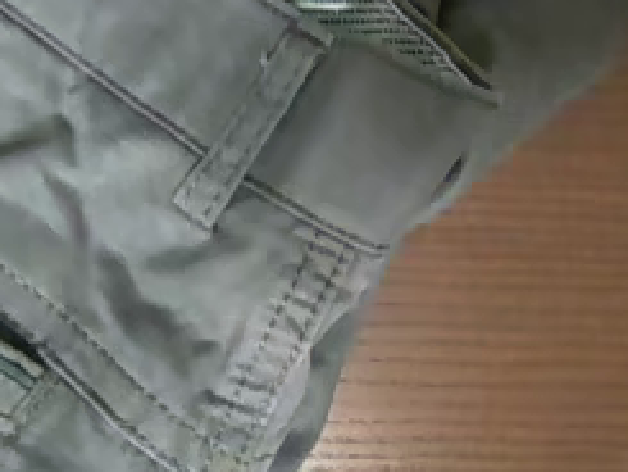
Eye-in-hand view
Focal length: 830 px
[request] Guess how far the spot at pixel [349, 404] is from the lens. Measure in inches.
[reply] I'd estimate 8.8 inches.
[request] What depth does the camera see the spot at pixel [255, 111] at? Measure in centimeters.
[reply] 21.0 centimeters.
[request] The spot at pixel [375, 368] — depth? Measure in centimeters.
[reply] Close to 22.3 centimeters.
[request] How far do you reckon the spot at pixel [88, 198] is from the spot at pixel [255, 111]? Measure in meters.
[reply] That's roughly 0.048 meters.
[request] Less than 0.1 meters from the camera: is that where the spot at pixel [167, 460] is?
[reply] nope
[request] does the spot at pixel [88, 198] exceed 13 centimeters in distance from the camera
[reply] yep
